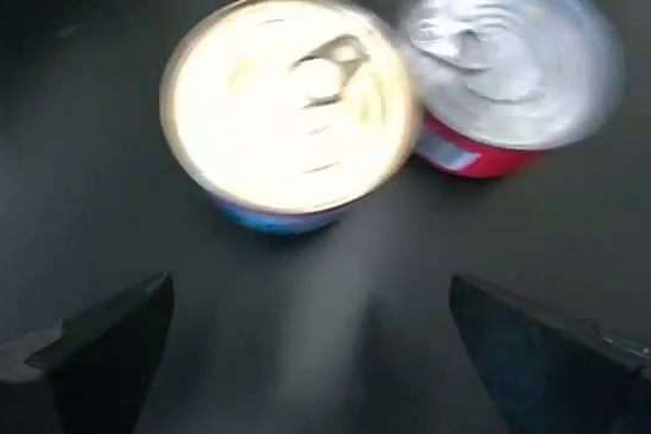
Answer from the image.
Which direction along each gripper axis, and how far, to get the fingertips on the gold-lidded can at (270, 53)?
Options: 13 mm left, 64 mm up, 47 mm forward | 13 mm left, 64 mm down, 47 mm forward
13 mm left, 64 mm up, 47 mm forward

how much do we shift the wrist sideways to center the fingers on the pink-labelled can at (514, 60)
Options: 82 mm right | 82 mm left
82 mm right

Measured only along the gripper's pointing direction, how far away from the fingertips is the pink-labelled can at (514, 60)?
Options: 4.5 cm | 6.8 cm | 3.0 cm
6.8 cm

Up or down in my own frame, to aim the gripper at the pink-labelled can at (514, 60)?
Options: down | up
up

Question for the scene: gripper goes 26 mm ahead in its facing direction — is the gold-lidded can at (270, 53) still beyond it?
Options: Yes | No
Yes

